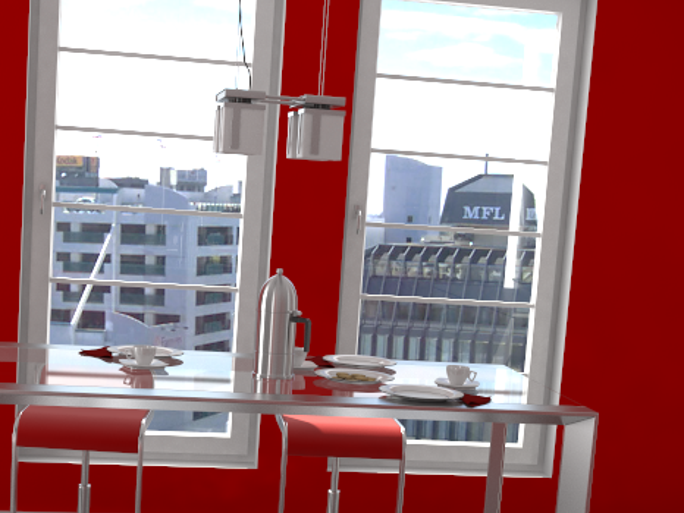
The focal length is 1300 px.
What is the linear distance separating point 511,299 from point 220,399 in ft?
9.37

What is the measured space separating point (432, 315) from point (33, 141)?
1822mm

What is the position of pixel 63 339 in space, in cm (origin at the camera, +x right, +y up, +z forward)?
(-115, -34, 537)

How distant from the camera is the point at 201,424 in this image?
5.50 m

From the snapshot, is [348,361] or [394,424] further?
[394,424]

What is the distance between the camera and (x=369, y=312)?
5.59 metres

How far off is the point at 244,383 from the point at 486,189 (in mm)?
2585

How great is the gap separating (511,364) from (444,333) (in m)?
0.34

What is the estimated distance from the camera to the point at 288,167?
211 inches

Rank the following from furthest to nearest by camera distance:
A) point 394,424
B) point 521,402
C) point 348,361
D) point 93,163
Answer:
point 93,163
point 394,424
point 348,361
point 521,402

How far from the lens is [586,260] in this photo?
5.61 metres

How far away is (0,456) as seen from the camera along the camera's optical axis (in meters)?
5.24

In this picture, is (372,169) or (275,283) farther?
(372,169)

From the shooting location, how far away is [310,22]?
5339 millimetres

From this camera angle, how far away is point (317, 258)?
5.41 meters

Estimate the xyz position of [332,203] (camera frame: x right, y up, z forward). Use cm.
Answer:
(-4, 22, 541)

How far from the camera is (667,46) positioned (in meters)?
5.61

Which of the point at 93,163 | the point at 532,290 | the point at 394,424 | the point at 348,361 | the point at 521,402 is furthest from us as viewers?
the point at 532,290

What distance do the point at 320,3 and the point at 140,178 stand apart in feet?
3.34

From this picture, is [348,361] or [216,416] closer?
[348,361]

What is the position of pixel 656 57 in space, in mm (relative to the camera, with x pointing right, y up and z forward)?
(1327, 833, 5601)

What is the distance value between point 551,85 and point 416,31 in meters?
0.63

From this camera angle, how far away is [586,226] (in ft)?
18.4
